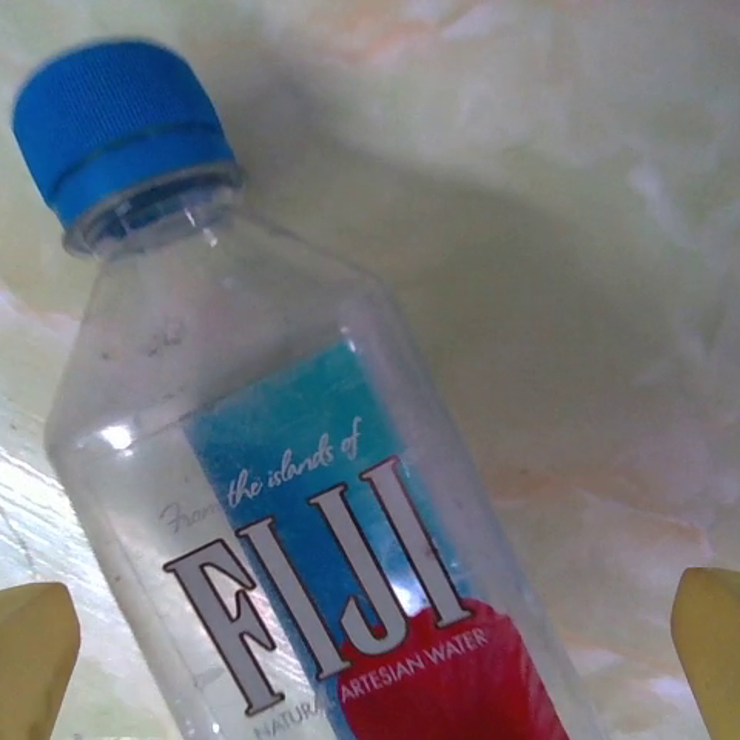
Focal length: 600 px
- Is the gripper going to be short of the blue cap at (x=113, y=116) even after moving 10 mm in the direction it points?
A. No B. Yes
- B. Yes
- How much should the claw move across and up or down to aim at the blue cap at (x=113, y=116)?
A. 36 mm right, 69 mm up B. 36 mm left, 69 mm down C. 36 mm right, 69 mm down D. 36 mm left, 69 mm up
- D. 36 mm left, 69 mm up
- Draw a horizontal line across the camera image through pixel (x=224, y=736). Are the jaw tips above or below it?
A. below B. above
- B. above
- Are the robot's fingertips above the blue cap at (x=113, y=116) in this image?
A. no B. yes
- A. no
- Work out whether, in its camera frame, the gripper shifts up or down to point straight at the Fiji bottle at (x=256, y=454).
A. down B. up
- B. up
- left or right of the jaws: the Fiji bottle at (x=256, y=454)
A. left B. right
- A. left
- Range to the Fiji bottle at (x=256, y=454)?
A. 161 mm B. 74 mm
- B. 74 mm
